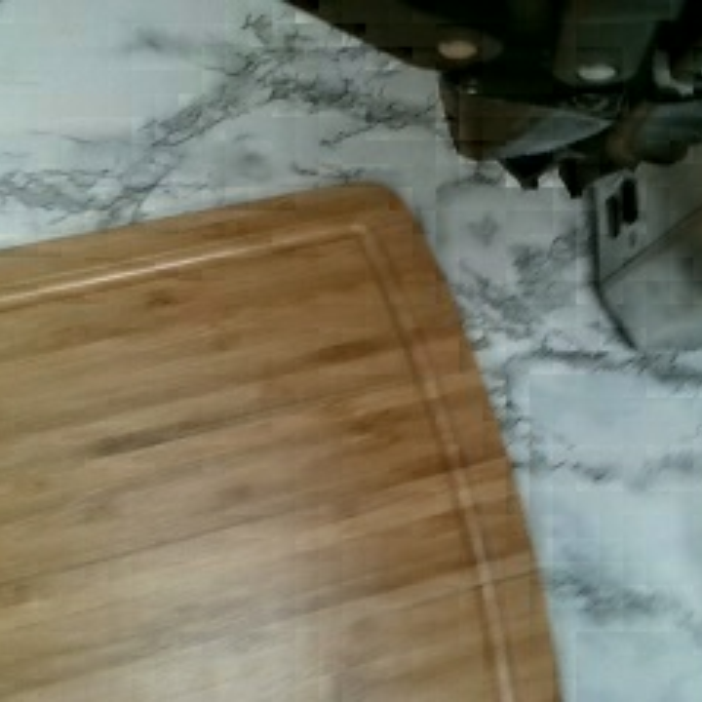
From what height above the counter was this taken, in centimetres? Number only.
36.6
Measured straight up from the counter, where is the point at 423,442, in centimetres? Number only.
1.8
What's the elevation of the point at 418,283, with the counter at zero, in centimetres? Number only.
1.9
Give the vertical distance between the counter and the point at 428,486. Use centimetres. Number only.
1.8
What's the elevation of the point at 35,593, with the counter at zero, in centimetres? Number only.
1.9
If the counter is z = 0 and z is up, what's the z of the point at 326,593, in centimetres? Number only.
1.8
